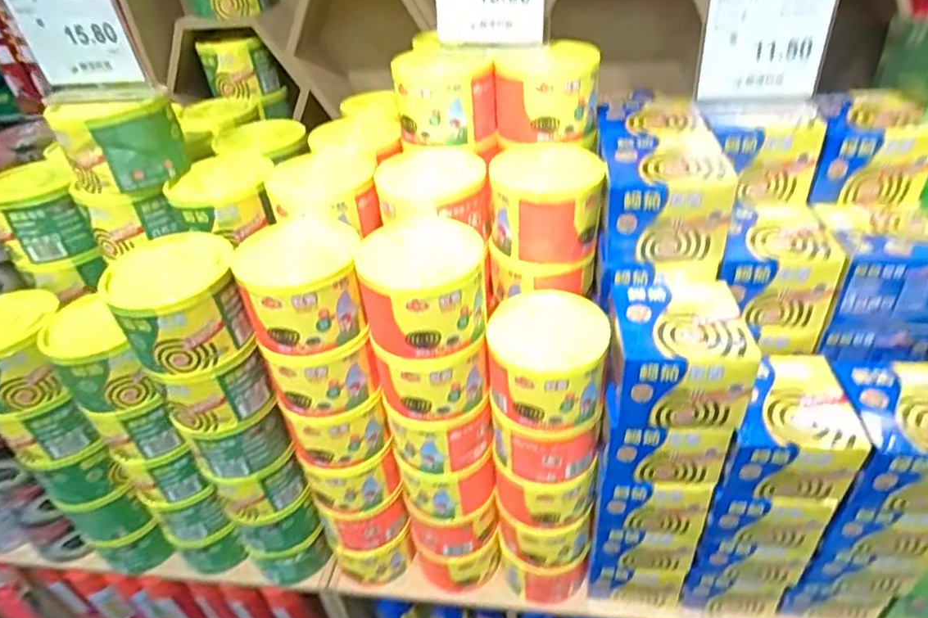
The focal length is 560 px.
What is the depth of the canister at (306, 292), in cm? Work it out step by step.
Endpoints: (304, 214), (303, 355)
Physical span ≈ 16.7 cm
Span in the image = √((304 − 303)² + (355 − 214)²) = 141 px
Depth = focal length × physical span ÷ span in the image = 560 × 16.7 ÷ 141 = 66.3 cm
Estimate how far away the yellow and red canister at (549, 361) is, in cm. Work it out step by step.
Endpoints: (548, 290), (548, 432)
Physical span ≈ 17.2 cm
Span in the image = 432 − 290 = 142 px
Depth = focal length × physical span ÷ span in the image = 560 × 17.2 ÷ 142 = 67.8 cm
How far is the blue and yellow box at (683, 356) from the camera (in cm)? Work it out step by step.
Endpoints: (681, 279), (681, 429)
Physical span ≈ 17.2 cm
Span in the image = 429 − 279 = 150 px
Depth = focal length × physical span ÷ span in the image = 560 × 17.2 ÷ 150 = 64.2 cm
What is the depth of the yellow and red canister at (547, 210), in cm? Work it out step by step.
Endpoints: (548, 142), (549, 264)
Physical span ≈ 15.7 cm
Span in the image = √((549 − 548)² + (264 − 142)²) = 122 px
Depth = focal length × physical span ÷ span in the image = 560 × 15.7 ÷ 122 = 72.1 cm
